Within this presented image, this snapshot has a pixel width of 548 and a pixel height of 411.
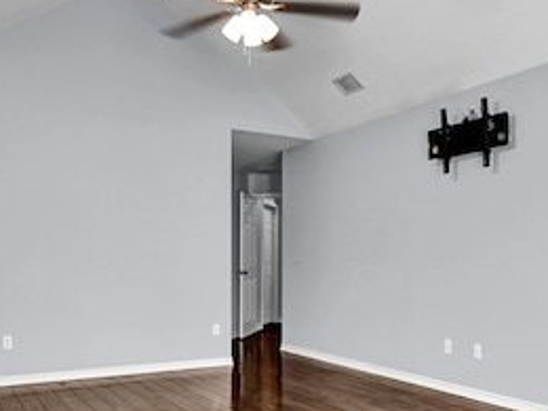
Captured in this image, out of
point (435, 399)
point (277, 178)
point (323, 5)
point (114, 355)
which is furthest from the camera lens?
point (277, 178)

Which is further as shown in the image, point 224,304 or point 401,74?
point 224,304

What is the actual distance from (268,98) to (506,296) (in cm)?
331

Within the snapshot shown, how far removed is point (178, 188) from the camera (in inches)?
236

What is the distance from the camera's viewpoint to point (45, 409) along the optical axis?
4.31 m

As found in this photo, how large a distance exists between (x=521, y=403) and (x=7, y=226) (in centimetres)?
435

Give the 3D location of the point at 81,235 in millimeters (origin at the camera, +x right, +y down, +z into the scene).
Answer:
(-1726, 289, 5524)

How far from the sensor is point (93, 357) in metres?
5.46

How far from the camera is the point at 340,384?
17.1 feet

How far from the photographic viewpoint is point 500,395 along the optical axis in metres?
4.38

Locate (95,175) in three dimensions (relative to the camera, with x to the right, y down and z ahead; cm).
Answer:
(-161, -24, 564)

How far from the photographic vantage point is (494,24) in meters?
4.22

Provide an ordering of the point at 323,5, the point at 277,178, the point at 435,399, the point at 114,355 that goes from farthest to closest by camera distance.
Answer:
the point at 277,178 → the point at 114,355 → the point at 435,399 → the point at 323,5

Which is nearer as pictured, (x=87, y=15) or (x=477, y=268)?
(x=477, y=268)

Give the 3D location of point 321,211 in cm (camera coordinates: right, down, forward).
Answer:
(53, 10, 666)

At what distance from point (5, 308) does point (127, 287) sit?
1049 millimetres

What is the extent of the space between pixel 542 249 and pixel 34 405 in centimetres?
385

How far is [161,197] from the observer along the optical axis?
19.4 feet

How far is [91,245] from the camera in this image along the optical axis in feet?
18.2

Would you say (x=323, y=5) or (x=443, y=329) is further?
(x=443, y=329)

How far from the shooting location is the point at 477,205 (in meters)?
4.74

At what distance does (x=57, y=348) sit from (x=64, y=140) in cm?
185

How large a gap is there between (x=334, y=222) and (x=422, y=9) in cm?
259
